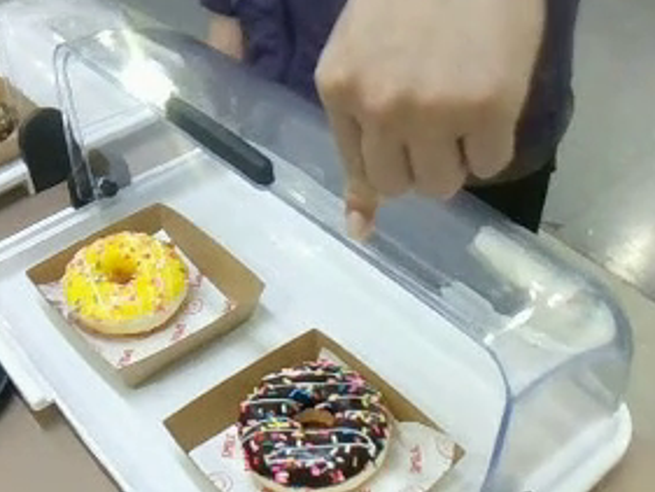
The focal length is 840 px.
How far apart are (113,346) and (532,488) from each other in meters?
0.31

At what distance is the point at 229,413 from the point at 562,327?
0.783 ft

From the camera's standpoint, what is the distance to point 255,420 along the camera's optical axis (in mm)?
503

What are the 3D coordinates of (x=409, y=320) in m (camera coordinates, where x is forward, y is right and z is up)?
(0.618, 0.061, -0.054)

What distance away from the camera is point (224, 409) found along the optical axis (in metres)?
0.54

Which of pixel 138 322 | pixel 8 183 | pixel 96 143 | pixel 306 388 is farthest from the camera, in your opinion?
pixel 8 183

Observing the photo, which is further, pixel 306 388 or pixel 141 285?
pixel 141 285

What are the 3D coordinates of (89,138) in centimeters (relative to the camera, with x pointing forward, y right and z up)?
(65.1, -18.8, 8.8)

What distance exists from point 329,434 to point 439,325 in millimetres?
157

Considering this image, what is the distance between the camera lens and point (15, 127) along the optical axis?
0.79 m

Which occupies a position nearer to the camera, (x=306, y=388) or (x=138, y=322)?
(x=306, y=388)

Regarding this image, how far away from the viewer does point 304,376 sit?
52.5 centimetres

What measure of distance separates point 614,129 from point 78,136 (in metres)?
1.93

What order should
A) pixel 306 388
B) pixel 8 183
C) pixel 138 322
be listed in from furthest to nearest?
pixel 8 183 > pixel 138 322 > pixel 306 388

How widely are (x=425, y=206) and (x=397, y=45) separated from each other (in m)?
0.13

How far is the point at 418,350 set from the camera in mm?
594

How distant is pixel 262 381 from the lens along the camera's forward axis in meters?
0.53

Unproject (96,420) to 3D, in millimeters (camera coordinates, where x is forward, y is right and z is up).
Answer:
(544, -155, -117)

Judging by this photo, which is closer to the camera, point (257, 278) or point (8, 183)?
point (257, 278)

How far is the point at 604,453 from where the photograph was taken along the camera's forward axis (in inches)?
19.80

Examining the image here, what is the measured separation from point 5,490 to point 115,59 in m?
0.30

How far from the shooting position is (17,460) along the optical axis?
1.717 ft

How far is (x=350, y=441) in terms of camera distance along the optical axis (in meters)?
0.49
